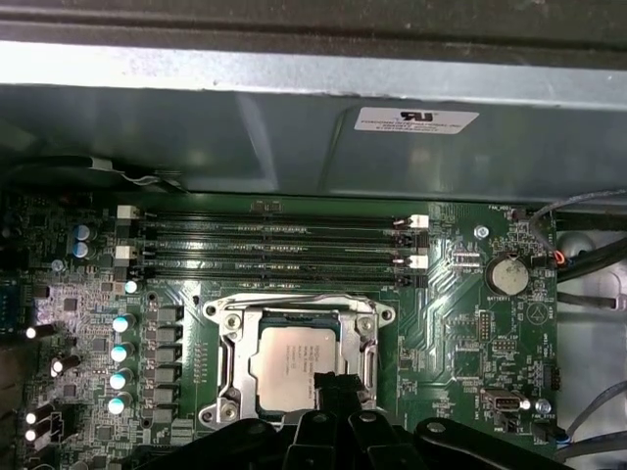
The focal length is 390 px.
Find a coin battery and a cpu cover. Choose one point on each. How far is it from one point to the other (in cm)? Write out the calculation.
Coin battery: at (505, 275), depth ≈ 20.8 cm
Cpu cover: at (295, 313), depth ≈ 20.6 cm
Difference in the image plane ≈ 11.5 cm
Depth difference = 20.8 - 20.6 = 0.2 cm
Straight-line distance = √(difference in the image plane² + depth difference²) = √(11.5² + 0.2²) = 11.5 cm
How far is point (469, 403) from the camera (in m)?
0.209
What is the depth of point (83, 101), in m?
0.104
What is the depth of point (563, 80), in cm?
6.5
